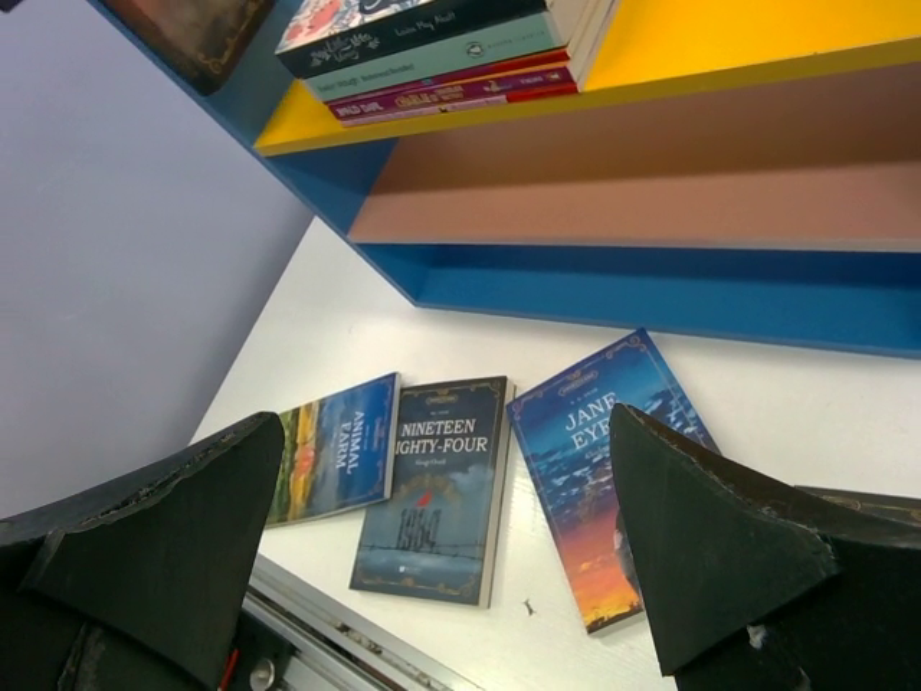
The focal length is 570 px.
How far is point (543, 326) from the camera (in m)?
0.585
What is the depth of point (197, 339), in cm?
82.2
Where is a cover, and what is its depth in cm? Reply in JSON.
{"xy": [337, 457], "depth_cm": 61.4}
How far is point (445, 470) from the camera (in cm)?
53.6
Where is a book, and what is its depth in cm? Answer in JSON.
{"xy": [426, 546], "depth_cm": 50.8}
